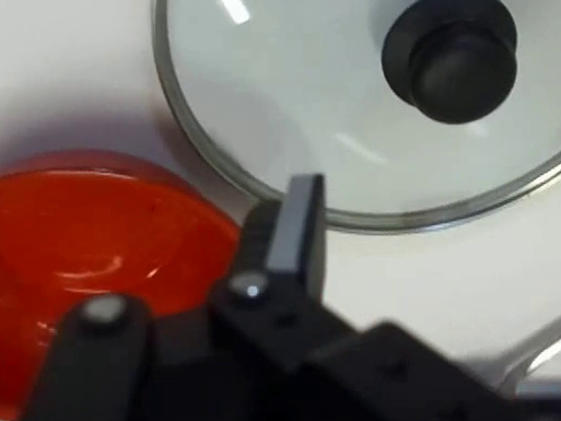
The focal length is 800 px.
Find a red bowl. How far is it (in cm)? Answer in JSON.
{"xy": [86, 224], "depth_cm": 39.0}
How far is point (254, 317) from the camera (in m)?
0.110
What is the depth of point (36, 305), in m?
0.402
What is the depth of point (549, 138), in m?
0.434
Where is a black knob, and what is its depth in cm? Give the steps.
Position in the image: (451, 38)
Edges: (382, 55), (514, 55)
Span in pixels = 514 - 382 = 132 px
True span ≈ 5.4 cm
Depth = focal length × true span / span in pixels = 800 × 5.4 / 132 = 32.7 cm
